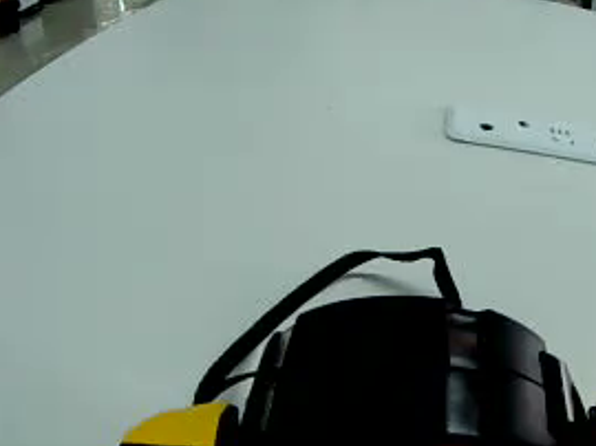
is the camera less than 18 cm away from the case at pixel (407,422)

Yes

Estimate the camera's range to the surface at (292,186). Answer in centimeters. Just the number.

27.5

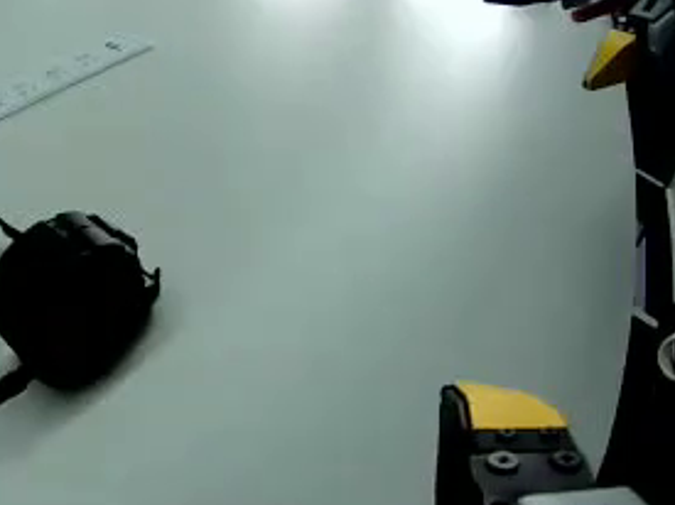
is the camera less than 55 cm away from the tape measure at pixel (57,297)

Yes

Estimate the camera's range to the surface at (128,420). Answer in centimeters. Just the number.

25.7

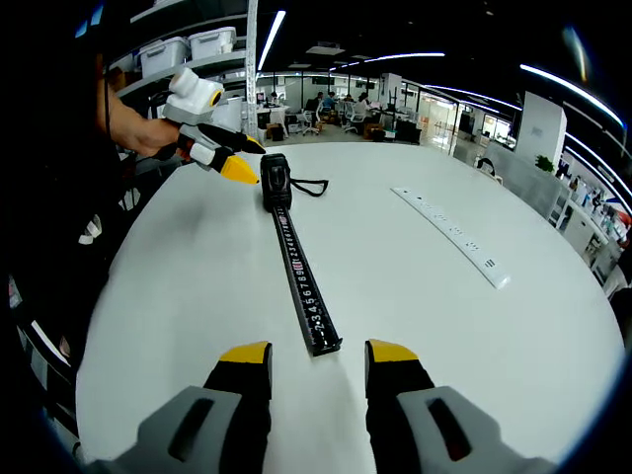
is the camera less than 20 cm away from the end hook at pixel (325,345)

Yes

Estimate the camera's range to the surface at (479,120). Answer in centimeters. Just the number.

391.2

